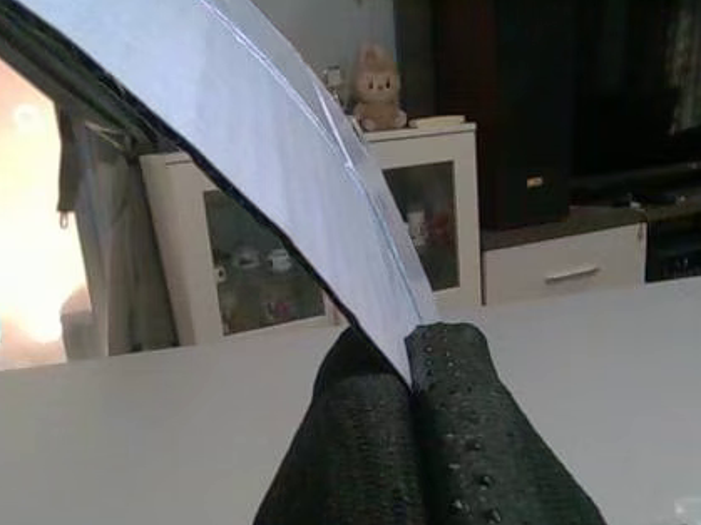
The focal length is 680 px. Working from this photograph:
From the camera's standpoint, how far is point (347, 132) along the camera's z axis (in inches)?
4.64

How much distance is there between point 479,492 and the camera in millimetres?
60

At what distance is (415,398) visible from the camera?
7.3 centimetres

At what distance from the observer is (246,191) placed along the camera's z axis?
2.58 inches

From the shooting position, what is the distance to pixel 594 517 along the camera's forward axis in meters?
0.063

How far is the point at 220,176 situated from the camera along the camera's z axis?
65mm

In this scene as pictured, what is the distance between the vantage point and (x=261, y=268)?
1.330 m
